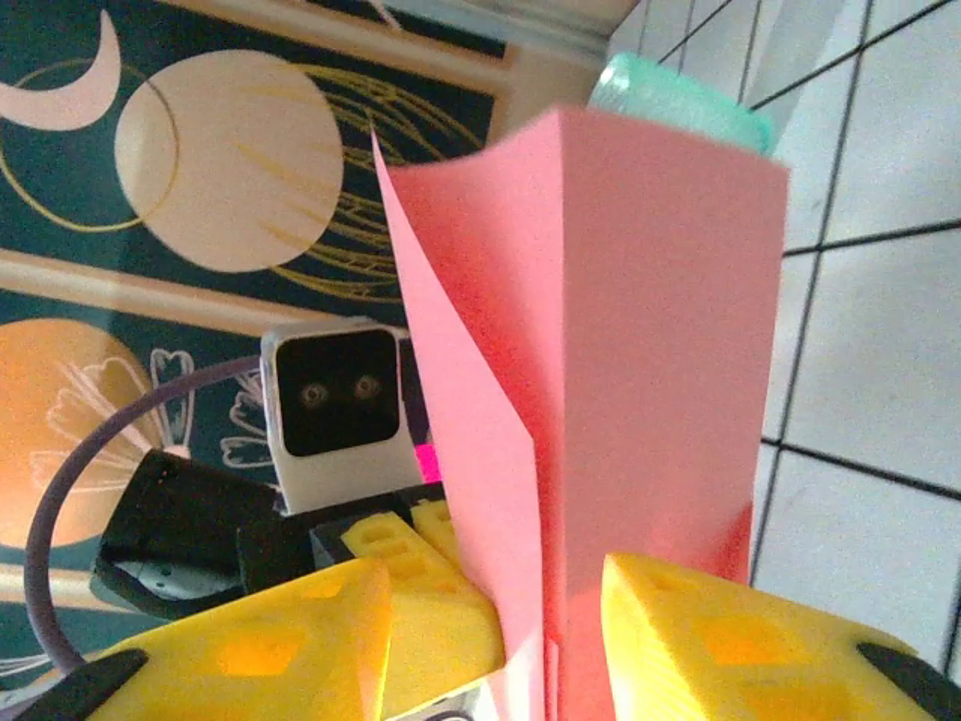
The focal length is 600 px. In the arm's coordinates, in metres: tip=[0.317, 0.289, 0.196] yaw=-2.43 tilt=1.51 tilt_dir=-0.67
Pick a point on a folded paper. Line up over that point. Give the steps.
Folded paper: at (631, 331)
Going straight down, the gripper lands: right of the image
Gap right in the image ~ 0.029 m (measured parallel to the ground, though from here the point appears left of the landing spot)
Gap up in the image ~ 0.035 m
Image right, in the arm's axes = (cos(yaw), sin(yaw)) = (cos(-2.43), sin(-2.43)) = (-0.757, -0.653)
Image up, in the arm's axes = (-sin(yaw), cos(yaw)) = (0.653, -0.757)
Move = gap right * image right + gap up * image up = 0.029 * (-0.757, -0.653) + 0.035 * (0.653, -0.757) = (0.001, -0.045) m
New position = tip + move = (0.317, 0.289) + (0.001, -0.045) = (0.318, 0.244) m
Distance to move = sqrt(0.001**2 + (-0.045)**2) = 0.045 m
Lined up before moving (within 0.02 m)? 0.045 >= 0.02, so no
